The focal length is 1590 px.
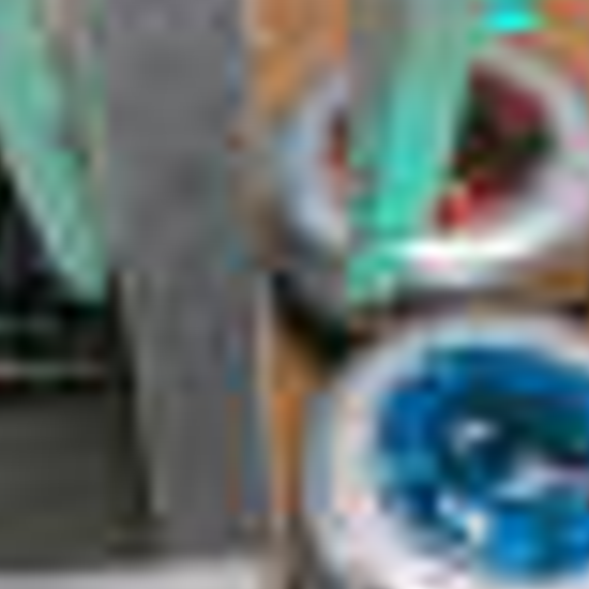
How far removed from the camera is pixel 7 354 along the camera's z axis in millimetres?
1837

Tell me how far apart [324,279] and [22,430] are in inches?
64.10

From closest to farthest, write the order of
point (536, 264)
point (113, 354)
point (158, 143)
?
point (536, 264)
point (158, 143)
point (113, 354)

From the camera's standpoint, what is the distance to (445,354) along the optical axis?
0.26 m

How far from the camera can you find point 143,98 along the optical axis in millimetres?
1261

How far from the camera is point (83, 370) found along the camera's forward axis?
1823 mm

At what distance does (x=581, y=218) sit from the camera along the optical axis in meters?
0.29

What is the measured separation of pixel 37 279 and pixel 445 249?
1.57 m

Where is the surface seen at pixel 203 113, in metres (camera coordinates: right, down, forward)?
(-0.073, -0.147, 1.276)

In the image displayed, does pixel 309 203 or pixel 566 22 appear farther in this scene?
pixel 566 22

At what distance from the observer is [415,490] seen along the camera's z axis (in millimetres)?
248

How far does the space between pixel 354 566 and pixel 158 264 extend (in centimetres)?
117.2

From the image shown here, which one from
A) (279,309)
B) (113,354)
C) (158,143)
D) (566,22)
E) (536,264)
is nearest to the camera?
(536,264)

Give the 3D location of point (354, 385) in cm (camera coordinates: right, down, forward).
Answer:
(1.0, 1.5, 26.3)

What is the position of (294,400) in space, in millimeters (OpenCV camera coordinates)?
(0, 21, 311)

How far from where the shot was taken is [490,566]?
0.788 ft

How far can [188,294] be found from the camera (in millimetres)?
1435

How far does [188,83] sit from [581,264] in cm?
97.8

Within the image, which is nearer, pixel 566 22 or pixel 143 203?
pixel 566 22

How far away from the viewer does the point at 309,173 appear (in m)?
0.30

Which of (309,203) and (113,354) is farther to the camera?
(113,354)

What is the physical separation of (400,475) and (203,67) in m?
1.01

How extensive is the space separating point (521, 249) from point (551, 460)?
0.166 ft
